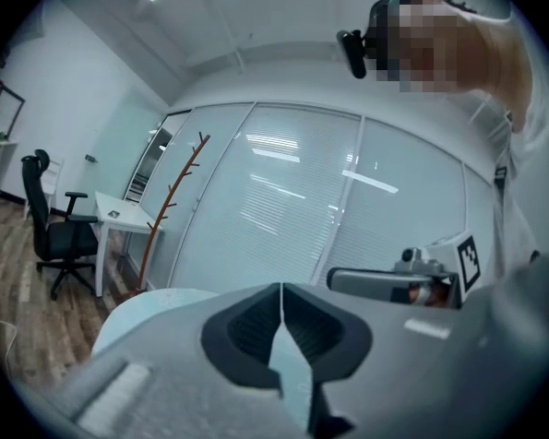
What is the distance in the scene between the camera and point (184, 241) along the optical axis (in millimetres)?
1076

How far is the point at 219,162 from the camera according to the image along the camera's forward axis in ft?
3.786

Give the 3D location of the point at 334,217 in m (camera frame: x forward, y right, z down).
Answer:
(0.870, 0.392, -0.015)

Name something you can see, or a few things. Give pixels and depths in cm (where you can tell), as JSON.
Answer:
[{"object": "office chair", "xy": [58, 230]}, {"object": "coat stand", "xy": [166, 203], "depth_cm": 90.5}, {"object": "small white desk", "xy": [124, 211]}]

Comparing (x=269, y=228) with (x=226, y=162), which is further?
(x=226, y=162)

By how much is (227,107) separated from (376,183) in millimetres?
1720

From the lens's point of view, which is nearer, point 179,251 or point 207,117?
point 179,251

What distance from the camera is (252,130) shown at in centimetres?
115.7

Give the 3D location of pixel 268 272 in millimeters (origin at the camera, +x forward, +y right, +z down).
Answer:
(888, -36, 351)

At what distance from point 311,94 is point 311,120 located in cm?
37.3

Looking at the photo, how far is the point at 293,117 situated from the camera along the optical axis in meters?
1.097

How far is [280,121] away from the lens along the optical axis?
3.667 feet

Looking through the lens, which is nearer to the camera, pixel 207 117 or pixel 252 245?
pixel 252 245

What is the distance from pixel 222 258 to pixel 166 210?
827mm

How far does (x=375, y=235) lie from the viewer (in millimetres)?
787

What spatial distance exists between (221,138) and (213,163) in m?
0.293

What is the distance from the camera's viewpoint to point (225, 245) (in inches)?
38.94

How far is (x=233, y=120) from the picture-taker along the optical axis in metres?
1.242
